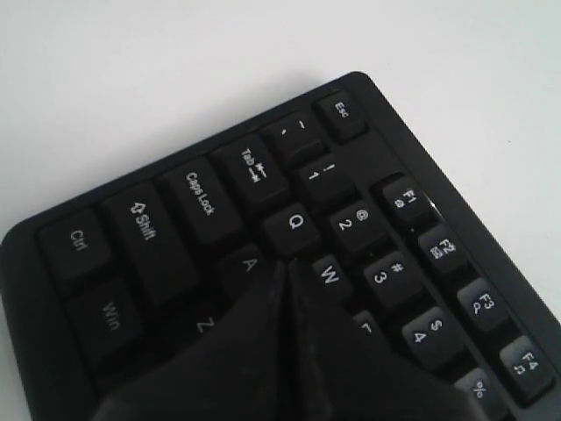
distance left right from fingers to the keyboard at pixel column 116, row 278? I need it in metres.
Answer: 0.049 metres left
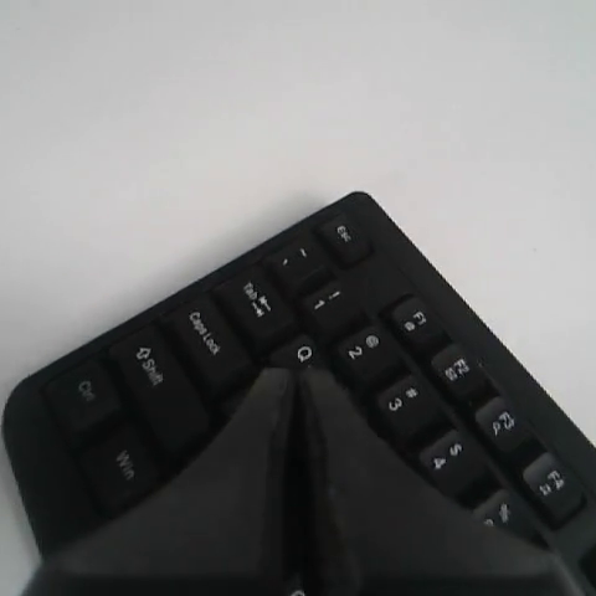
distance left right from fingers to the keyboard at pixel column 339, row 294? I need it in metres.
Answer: 0.016 metres right
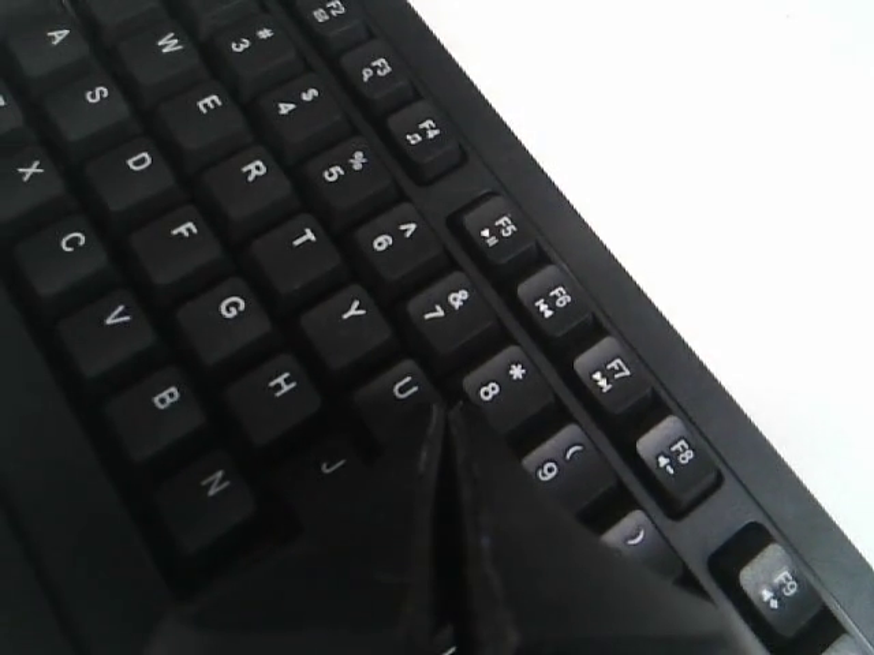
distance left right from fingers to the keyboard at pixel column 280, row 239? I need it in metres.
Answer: 0.033 metres left
